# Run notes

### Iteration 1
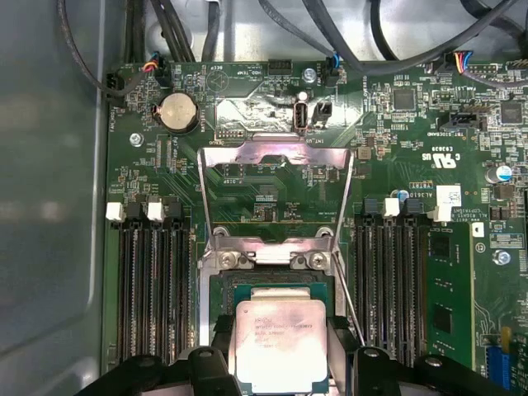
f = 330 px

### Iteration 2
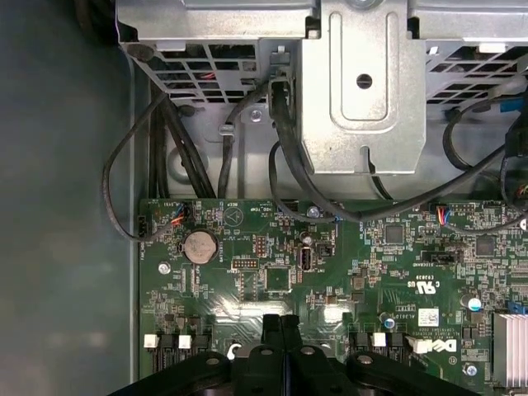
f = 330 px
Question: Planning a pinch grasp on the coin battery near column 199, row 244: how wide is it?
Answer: 22 mm.

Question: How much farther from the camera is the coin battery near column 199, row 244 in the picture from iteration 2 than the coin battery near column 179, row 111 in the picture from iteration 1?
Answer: 29 mm.

